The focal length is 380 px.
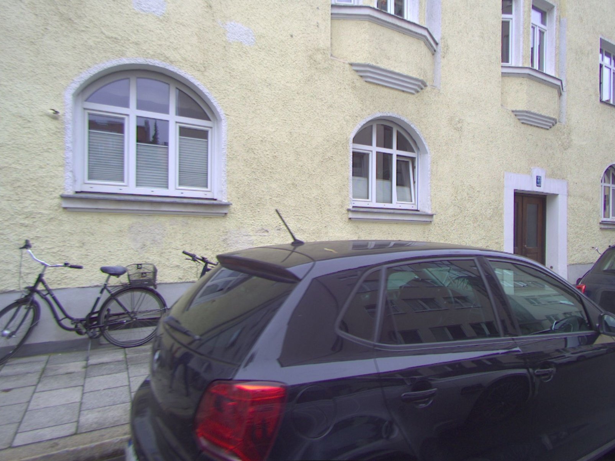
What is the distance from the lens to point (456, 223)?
24.2 ft

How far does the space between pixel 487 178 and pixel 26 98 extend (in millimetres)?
7700

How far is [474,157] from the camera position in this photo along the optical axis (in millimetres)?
7623

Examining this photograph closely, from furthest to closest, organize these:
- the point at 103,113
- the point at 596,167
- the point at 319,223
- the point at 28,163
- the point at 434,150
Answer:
the point at 596,167, the point at 434,150, the point at 319,223, the point at 103,113, the point at 28,163

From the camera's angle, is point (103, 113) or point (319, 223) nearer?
point (103, 113)

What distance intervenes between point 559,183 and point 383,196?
210 inches

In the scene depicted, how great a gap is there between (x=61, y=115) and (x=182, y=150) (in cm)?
139

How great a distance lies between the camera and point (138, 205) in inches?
186

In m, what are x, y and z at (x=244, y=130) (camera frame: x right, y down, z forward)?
(-0.88, -1.35, 5.40)

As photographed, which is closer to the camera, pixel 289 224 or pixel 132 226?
pixel 132 226

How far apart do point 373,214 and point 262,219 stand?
1.94m

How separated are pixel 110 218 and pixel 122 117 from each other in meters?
1.26

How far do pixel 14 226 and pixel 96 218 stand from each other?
76 centimetres

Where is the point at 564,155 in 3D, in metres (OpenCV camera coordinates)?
(6.44, -1.82, 9.17)

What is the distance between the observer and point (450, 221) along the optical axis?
7.30 m

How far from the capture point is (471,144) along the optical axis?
759 centimetres

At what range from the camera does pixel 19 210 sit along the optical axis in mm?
4242

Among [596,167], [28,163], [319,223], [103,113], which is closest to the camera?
[28,163]

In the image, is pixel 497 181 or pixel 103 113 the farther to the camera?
pixel 497 181

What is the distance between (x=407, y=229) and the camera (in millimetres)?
6799

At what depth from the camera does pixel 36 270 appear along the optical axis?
13.6 feet

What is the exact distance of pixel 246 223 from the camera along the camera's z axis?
5401 millimetres

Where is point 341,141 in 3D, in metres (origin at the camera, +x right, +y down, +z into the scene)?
(0.56, -1.39, 6.16)
